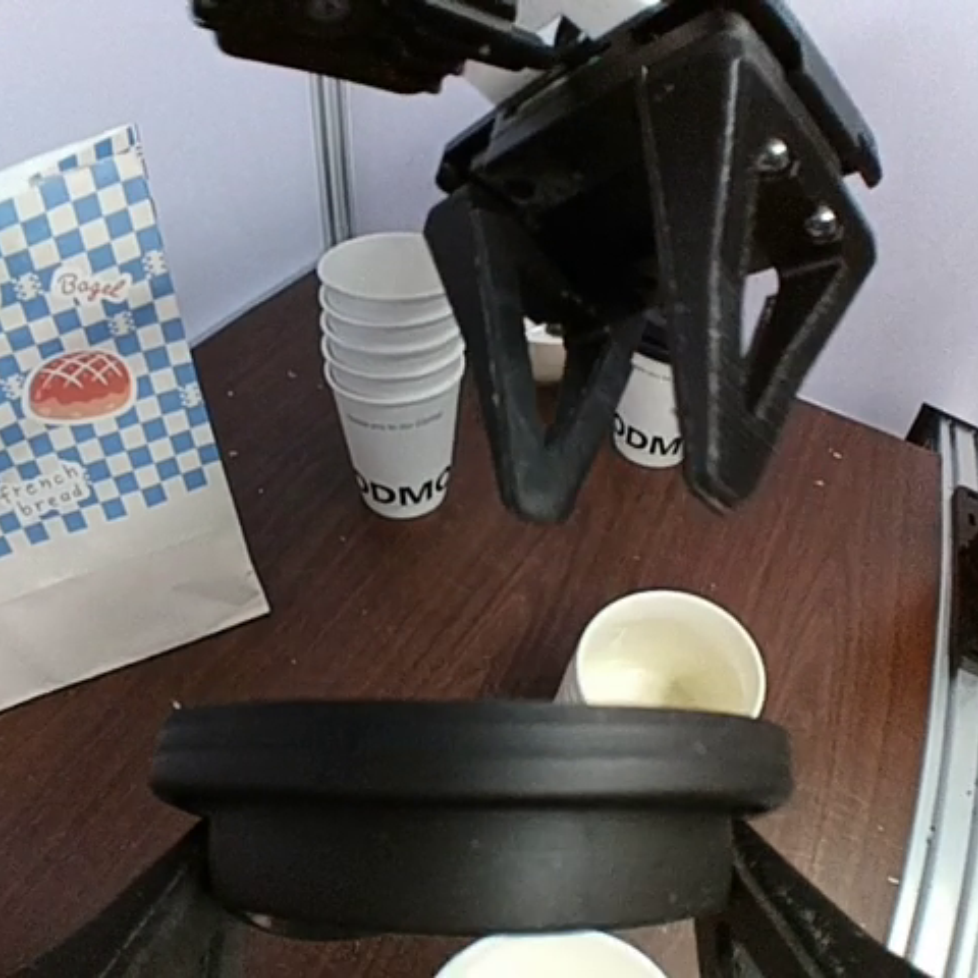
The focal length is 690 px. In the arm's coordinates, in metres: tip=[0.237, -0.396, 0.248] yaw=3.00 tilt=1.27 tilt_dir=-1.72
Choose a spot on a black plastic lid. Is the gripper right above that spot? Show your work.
Black plastic lid: pixel (473, 785)
Going straight down, the gripper lands at: (472, 865)
Gap right in the image ≈ 0.000 m
Gap up in the image ≈ -0.007 m, after correcting for the viewing angle (in raw pixels, the point is above the landing spot)
Image right, in the arm's axes = (cos(yaw), sin(yaw)) = (cos(3.00), sin(3.00)) = (-0.990, 0.141)
Image up, in the arm's axes = (-sin(yaw), cos(yaw)) = (-0.141, -0.990)
Move = gap right × image right + gap up × image up = 0.000 × (-0.990, 0.141) + (-0.007) × (-0.141, -0.990) = (0.001, 0.007) m
Target = tip + move = (0.237, -0.396) + (0.001, 0.007) = (0.238, -0.389) m
Distance to move = √(0.001² + 0.007²) = 0.007 m
Lined up (within 0.02 m)? 0.007 < 0.02, so yes
